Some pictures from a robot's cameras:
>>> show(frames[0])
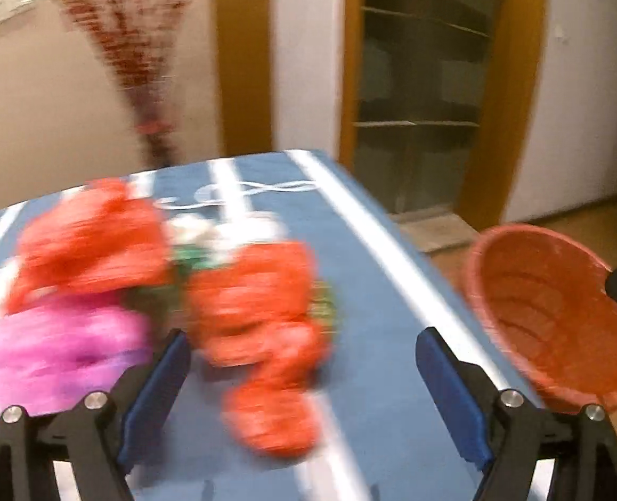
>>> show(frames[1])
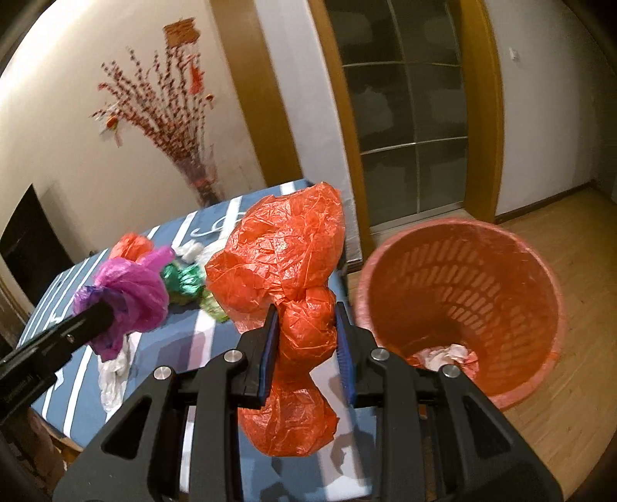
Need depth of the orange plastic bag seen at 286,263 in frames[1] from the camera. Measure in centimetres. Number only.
12.0
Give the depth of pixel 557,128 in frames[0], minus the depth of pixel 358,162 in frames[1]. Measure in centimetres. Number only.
38.8
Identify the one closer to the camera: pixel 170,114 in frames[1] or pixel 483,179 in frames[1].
pixel 170,114 in frames[1]
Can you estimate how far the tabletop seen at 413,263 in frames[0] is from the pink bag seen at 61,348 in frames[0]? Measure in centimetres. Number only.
30.7
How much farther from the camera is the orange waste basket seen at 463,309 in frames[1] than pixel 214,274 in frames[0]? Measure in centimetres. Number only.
16.9
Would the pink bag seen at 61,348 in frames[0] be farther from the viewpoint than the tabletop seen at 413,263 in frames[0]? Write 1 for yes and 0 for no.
0
